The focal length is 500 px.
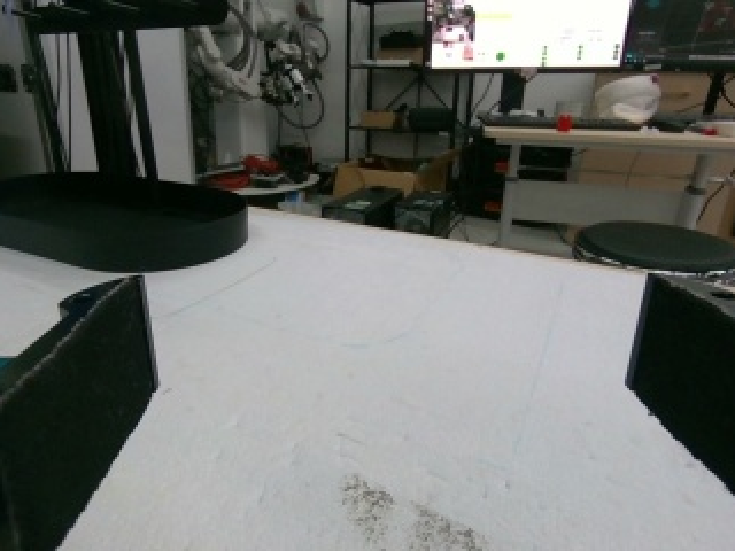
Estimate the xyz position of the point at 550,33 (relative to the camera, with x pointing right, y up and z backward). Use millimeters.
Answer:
(551, 736, -1540)

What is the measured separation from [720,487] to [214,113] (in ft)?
10.349

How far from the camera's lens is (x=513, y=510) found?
0.557 feet

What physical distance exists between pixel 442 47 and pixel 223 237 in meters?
1.481

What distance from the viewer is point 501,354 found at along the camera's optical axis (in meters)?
0.264

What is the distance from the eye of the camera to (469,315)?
1.004ft

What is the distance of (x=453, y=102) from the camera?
2813 mm

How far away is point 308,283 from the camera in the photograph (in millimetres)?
343

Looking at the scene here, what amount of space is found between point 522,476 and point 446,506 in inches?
1.30

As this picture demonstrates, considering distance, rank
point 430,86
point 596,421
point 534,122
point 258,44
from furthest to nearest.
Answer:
point 430,86 > point 258,44 > point 534,122 > point 596,421

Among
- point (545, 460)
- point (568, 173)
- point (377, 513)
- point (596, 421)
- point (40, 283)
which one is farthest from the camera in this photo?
point (568, 173)

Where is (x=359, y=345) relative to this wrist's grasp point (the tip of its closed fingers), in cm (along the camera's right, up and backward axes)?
(-0.7, -3.1, -15.6)

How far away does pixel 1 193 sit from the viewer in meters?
0.490

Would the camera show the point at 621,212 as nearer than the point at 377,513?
No

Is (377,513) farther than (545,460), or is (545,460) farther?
(545,460)

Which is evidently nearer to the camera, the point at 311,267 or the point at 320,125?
the point at 311,267

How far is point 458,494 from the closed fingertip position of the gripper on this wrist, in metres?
0.099

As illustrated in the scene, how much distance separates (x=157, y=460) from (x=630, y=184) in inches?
99.71

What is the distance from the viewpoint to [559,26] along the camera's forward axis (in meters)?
1.528

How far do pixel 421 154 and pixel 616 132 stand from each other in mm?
1833

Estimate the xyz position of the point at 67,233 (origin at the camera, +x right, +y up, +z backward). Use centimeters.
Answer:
(-21.8, 3.1, -34.9)

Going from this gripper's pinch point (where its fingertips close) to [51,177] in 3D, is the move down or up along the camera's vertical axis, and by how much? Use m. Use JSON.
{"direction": "up", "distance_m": 0.113}

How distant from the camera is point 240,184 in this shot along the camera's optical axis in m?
2.858

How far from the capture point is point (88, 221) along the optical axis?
1.536 feet

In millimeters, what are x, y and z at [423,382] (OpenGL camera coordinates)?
(26, -51, -239)

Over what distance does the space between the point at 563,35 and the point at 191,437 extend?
1.689 meters

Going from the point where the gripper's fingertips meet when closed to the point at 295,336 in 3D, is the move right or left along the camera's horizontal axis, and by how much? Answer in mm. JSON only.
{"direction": "left", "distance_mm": 42}
